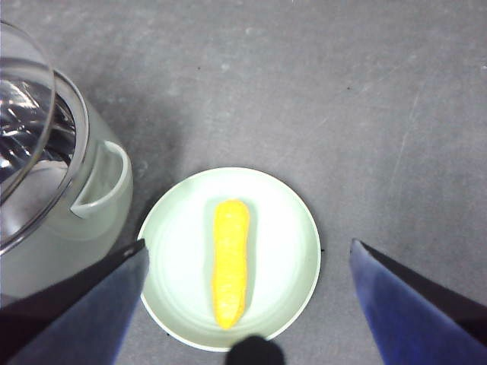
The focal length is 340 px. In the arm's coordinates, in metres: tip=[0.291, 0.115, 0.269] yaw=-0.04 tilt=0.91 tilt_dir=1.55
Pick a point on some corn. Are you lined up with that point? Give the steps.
Corn: pixel (230, 259)
Where the gripper would land if it went straight down: (250, 334)
Gap right in the image ~ -0.021 m
Gap up in the image ~ 0.064 m
Image right, in the arm's axes = (cos(yaw), sin(yaw)) = (cos(-0.04), sin(-0.04)) = (0.999, -0.040)
Image up, in the arm's axes = (-sin(yaw), cos(yaw)) = (0.040, 0.999)
Move = gap right * image right + gap up * image up = -0.021 * (0.999, -0.040) + 0.064 * (0.040, 0.999) = (-0.018, 0.065) m
Goal = tip + move = (0.291, 0.115) + (-0.018, 0.065) = (0.273, 0.180) m
Distance to move = sqrt((-0.018)**2 + 0.065**2) = 0.067 m
Lined up (within 0.02 m)? 0.067 >= 0.02, so no
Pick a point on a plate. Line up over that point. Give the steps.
Plate: pixel (289, 252)
Where the gripper would land if it went straight down: (250, 334)
Gap right in the image ~ 0.044 m
Gap up in the image ~ 0.084 m
Image right, in the arm's axes = (cos(yaw), sin(yaw)) = (cos(-0.04), sin(-0.04)) = (0.999, -0.040)
Image up, in the arm's axes = (-sin(yaw), cos(yaw)) = (0.040, 0.999)
Move = gap right * image right + gap up * image up = 0.044 * (0.999, -0.040) + 0.084 * (0.040, 0.999) = (0.047, 0.082) m
Goal = tip + move = (0.291, 0.115) + (0.047, 0.082) = (0.338, 0.197) m
Distance to move = sqrt(0.047**2 + 0.082**2) = 0.095 m
Lined up already (within 0.02 m)? 0.095 >= 0.02, so no
